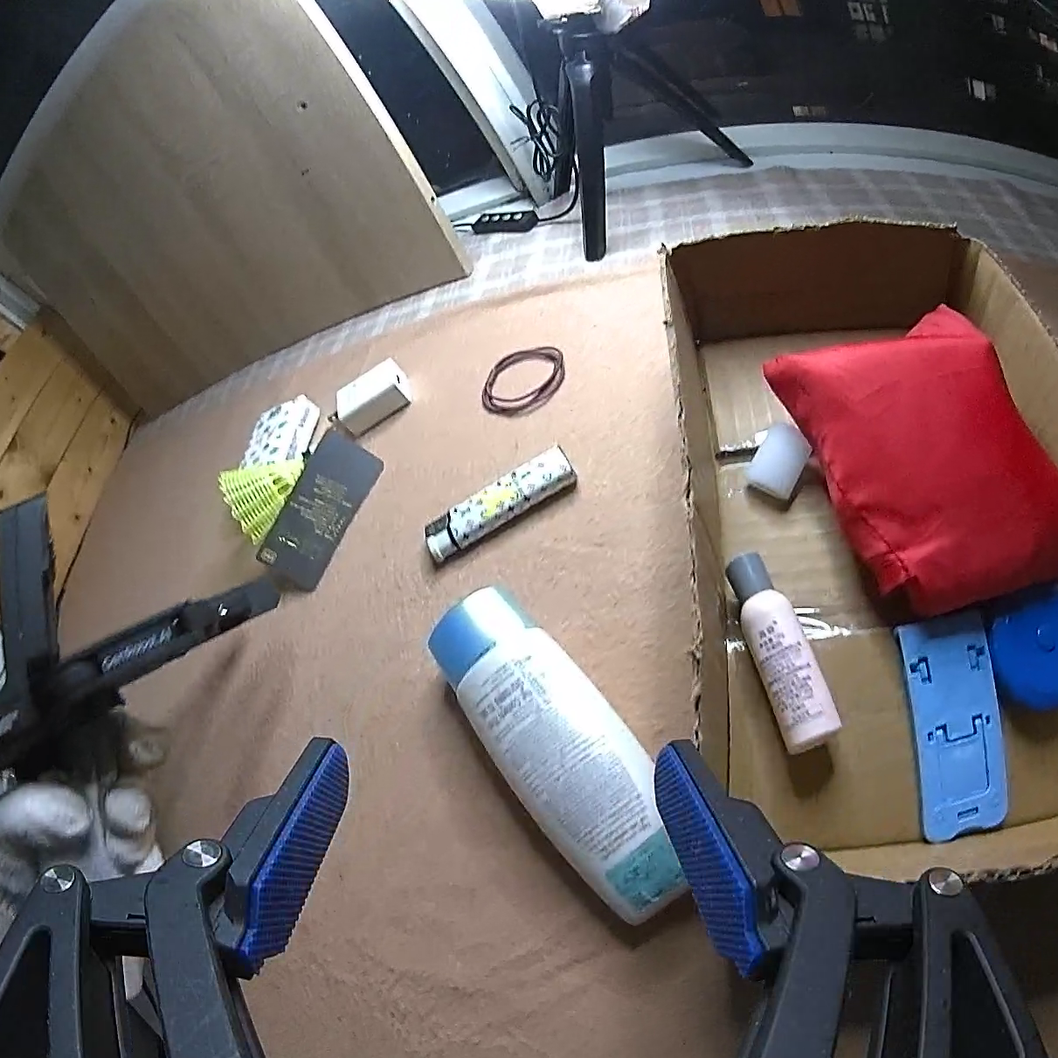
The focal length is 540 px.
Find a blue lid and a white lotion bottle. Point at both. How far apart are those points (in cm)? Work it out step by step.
Blue lid: pixel (474, 625), depth ≈ 21.6 cm
White lotion bottle: pixel (562, 747), depth ≈ 18.3 cm
Gap across the image ≈ 5.2 cm
Depth gap = 21.6 - 18.3 = 3.3 cm
Total distance = √(gap across the image² + depth gap²) = √(5.2² + 3.3²) = 6.2 cm
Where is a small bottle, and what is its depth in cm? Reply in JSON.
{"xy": [775, 636], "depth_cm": 16.3}
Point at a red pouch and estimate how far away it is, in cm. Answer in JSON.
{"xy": [944, 490], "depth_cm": 13.3}
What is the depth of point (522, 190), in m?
0.397
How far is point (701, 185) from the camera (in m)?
0.317
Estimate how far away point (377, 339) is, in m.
0.399
